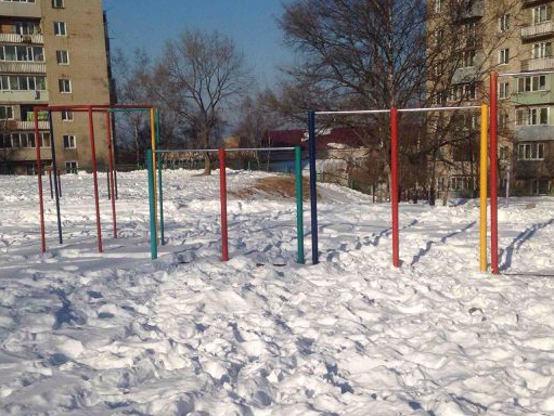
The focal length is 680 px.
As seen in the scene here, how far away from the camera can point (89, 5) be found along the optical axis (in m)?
53.2

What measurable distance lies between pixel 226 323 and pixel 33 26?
52044 millimetres

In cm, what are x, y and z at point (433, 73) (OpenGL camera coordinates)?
(509, 438, -2240)

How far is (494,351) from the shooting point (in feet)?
16.7

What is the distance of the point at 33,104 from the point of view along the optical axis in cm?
5205

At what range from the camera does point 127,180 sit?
28559 mm

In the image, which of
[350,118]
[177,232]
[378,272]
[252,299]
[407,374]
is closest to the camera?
[407,374]

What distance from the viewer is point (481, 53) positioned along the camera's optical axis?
24183 millimetres

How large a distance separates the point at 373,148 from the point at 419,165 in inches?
88.6

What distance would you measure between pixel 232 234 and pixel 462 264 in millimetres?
4177

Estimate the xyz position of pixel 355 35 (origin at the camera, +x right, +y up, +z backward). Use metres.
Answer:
(2.51, 5.52, -22.14)

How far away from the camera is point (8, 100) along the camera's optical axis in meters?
50.6

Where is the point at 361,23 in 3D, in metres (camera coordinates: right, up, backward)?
(2.70, 5.87, -22.04)

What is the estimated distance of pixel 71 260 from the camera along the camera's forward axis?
8.87 meters

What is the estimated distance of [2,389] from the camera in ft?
13.8

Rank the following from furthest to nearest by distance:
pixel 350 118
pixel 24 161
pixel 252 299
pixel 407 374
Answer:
pixel 24 161, pixel 350 118, pixel 252 299, pixel 407 374

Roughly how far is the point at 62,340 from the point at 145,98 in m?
43.8

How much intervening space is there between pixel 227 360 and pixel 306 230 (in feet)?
23.2

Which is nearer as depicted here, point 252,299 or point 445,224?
point 252,299

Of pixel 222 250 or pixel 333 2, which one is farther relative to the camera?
pixel 333 2

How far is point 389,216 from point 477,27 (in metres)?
10.5

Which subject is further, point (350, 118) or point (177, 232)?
point (350, 118)

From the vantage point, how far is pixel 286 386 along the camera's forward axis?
4444mm
